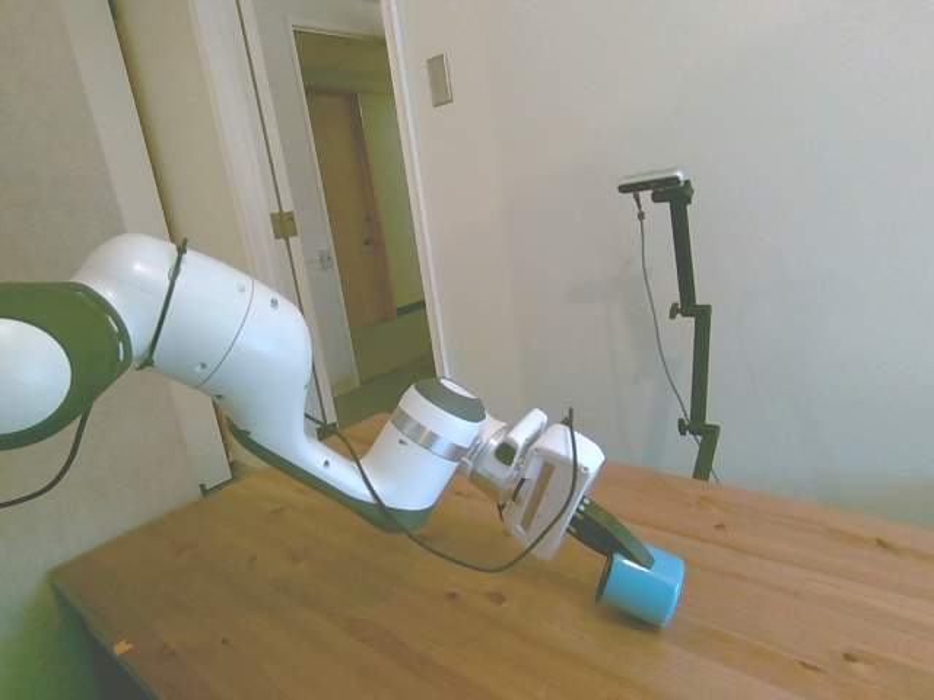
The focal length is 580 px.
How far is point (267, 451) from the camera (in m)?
0.543
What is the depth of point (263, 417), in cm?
52.0
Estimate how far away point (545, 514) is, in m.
0.682
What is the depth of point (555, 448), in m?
0.617
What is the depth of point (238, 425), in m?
0.527
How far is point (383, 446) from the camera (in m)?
0.633
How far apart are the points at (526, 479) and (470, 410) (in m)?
0.113
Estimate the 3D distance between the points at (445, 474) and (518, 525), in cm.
15.6
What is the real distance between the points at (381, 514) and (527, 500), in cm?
18.3
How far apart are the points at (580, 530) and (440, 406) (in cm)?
22.3
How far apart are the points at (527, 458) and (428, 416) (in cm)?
12.2
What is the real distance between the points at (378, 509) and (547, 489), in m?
0.192
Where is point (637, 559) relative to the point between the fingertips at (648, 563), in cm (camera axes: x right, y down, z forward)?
-1.5, -0.8, -0.9
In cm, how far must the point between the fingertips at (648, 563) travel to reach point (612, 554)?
4.0
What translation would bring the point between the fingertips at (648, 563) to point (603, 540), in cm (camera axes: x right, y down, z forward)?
-4.6, -2.0, 1.7
